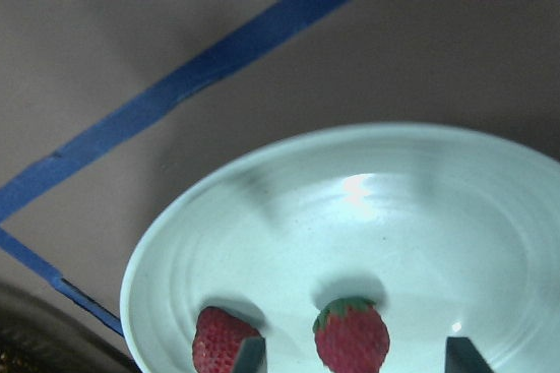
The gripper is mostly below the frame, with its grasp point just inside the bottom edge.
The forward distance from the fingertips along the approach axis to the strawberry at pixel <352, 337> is 3.6 cm.
